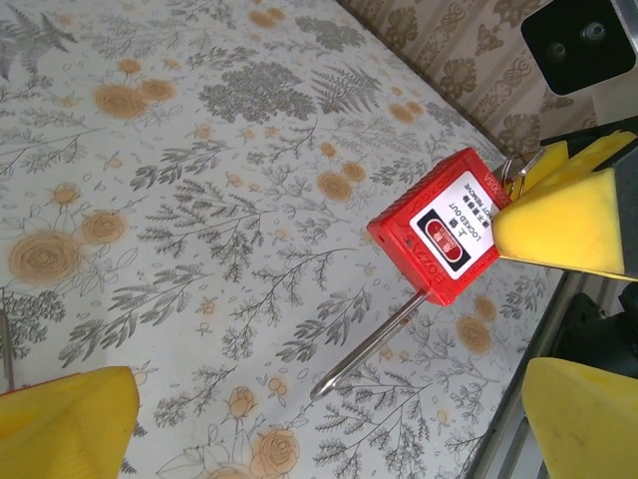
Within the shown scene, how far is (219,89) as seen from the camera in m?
0.426

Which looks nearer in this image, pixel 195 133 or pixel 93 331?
pixel 93 331

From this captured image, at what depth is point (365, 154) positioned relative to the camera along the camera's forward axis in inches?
18.38

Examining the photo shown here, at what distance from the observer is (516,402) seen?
13.69 inches

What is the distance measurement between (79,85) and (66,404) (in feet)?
1.208

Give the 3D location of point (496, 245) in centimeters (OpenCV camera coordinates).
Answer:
(6.3, 0.2, 13.9)

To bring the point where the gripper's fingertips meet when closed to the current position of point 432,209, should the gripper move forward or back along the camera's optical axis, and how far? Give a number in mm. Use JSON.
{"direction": "forward", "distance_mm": 40}

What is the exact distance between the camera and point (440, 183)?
135 millimetres

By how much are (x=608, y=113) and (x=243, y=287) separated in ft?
0.821

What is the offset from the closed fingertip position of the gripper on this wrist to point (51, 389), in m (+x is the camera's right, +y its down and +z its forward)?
(-0.058, -0.003, -0.014)

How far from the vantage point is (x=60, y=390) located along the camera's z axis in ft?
0.259

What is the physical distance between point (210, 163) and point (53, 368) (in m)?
0.207

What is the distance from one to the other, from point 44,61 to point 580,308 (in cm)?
61.8

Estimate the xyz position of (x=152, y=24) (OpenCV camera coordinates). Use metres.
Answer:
(-0.196, -0.248, 0.442)

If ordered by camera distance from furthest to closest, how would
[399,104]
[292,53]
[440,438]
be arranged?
1. [399,104]
2. [292,53]
3. [440,438]

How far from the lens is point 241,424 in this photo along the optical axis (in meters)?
0.248

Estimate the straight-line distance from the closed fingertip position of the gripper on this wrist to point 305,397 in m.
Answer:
0.197

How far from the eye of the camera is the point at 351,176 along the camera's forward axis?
43.3 cm

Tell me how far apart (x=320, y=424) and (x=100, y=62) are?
38.6 cm

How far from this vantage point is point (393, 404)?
11.79 inches

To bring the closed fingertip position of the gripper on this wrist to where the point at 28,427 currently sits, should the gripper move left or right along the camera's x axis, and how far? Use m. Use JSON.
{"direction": "left", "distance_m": 0.052}

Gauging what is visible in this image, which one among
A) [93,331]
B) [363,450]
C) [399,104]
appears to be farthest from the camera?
[399,104]

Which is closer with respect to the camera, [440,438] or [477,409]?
[440,438]

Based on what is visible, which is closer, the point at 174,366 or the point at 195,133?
the point at 174,366

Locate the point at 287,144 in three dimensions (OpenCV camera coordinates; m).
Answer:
(-0.038, -0.104, 0.421)

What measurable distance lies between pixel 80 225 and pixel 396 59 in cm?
56.9

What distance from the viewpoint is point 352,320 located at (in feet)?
1.072
